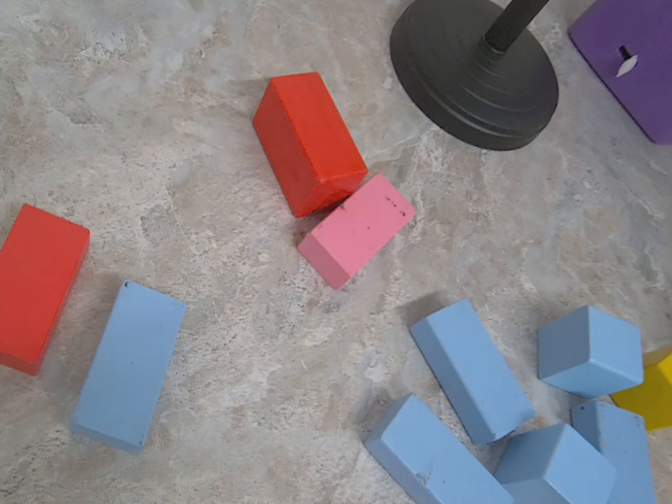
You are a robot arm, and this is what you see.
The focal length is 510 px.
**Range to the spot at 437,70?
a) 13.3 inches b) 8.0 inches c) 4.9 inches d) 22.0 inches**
a

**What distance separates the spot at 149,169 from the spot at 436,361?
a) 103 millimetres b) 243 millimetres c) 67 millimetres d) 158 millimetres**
d

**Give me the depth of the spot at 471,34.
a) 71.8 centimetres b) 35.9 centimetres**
b

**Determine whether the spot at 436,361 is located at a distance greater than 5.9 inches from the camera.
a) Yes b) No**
a

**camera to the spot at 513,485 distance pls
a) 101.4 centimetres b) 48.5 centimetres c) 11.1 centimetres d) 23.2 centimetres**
d

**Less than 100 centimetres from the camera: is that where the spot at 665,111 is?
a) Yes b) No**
a

